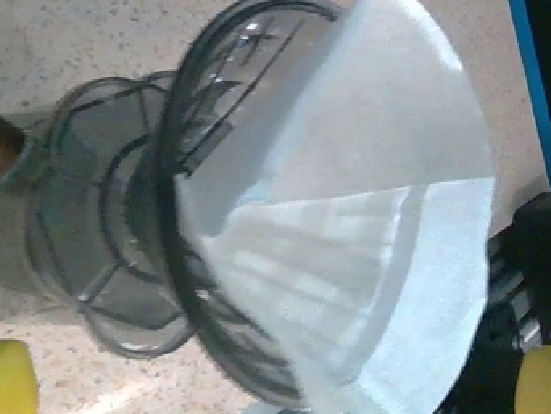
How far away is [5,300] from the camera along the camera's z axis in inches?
10.75

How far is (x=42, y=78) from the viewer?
0.944 feet

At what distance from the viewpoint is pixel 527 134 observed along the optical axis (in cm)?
65.3

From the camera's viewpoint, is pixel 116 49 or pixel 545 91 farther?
pixel 545 91

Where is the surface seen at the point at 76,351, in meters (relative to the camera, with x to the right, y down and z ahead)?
(-0.092, 0.066, 0.294)

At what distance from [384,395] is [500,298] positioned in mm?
449

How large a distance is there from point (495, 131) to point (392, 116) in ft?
1.534

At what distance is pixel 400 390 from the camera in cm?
16.1

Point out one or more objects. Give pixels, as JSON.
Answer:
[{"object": "wire dripper", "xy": [97, 229]}]

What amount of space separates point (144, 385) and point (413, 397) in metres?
0.191

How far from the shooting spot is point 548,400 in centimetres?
8.6

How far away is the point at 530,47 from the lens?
0.692 metres

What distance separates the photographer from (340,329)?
174 millimetres

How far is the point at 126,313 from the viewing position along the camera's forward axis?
0.199 metres

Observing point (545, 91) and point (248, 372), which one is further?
point (545, 91)

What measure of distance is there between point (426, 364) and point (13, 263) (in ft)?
0.421

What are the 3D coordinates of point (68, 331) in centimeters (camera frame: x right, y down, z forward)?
(-9.5, 5.6, 29.2)

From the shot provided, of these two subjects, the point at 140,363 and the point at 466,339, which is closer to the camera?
the point at 466,339
